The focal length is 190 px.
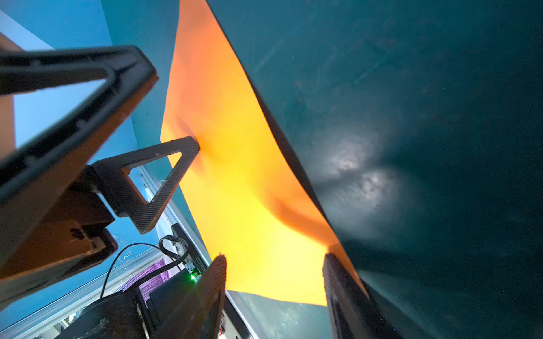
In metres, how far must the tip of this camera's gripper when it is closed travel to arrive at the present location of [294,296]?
0.05

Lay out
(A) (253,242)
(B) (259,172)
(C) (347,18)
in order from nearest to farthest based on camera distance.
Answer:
(C) (347,18), (B) (259,172), (A) (253,242)

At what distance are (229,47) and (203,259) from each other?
0.27 m

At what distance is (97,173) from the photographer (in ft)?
0.45

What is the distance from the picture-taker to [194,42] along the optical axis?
13.0 centimetres

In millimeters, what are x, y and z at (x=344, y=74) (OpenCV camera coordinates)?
(25, -27, 67)

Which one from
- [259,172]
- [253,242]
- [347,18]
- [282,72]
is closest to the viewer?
[347,18]

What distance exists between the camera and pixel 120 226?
0.48 metres

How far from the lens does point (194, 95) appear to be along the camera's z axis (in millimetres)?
151

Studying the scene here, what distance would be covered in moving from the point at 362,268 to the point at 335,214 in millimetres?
24

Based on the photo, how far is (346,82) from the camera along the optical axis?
0.07 meters

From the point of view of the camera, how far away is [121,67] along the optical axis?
0.07 m

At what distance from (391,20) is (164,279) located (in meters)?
0.36

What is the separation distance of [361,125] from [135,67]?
8.6 centimetres

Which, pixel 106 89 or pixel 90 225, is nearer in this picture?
pixel 106 89

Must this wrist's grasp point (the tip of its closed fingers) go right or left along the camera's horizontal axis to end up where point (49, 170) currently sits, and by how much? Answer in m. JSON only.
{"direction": "left", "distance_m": 0.064}

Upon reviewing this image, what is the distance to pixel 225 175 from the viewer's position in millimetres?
152

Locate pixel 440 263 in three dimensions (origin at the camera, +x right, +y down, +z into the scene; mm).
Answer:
(54, 33, 62)

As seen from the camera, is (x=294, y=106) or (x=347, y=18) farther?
(x=294, y=106)

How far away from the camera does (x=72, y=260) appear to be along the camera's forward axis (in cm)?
8.9

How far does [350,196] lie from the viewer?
0.08 m

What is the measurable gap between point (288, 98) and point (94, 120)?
0.236 feet

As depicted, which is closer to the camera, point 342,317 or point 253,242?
point 342,317

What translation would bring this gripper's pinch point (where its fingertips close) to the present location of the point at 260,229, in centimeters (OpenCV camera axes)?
(-0.9, -0.2, 4.1)

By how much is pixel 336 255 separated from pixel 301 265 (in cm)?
2.9

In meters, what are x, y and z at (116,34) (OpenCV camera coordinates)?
(-0.234, -0.169, 0.280)

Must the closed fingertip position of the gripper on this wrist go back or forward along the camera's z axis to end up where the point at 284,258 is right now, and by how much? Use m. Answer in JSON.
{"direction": "forward", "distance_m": 0.029}
